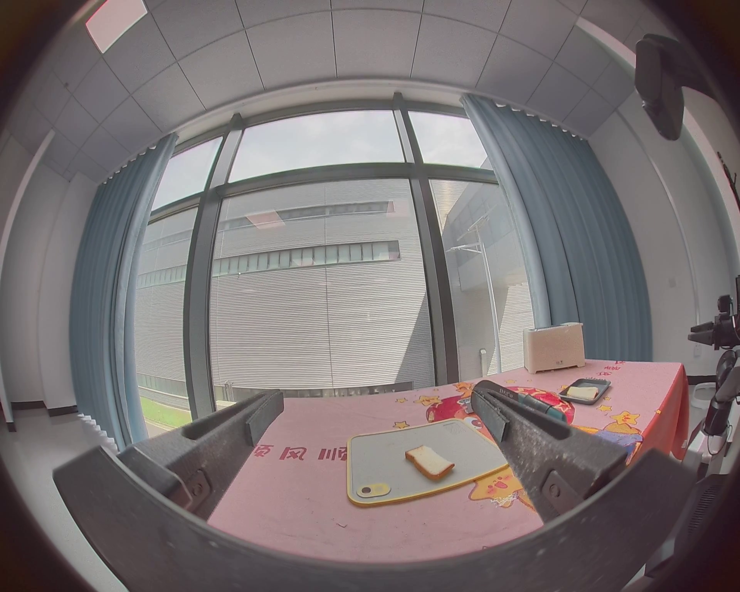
[request] How far off is the spot at [205, 345] from whoever took this picture? Use cm. Leave out the unit.
[reply] 96.9
[request] Compute the depth of the spot at [429, 313] in camera coordinates. Use cm. Leave out the unit.
[reply] 104.2
[request] Find the depth of the spot at [379, 386]. Use cm. Leave out the unit.
[reply] 98.2
[request] Guess how far the spot at [553, 263] is from the lens. Use cm. Leave out the unit.
[reply] 84.5
[request] How far from the camera would you say the spot at [401, 417] is? Use cm. Leave out the unit.
[reply] 44.9
[request] Work out how far the spot at [421, 177] is from the camera's viewpoint. Use cm. Leave out the unit.
[reply] 112.2
[request] What's the depth of the spot at [332, 444] in this frame? Use cm. Leave out the unit.
[reply] 34.4
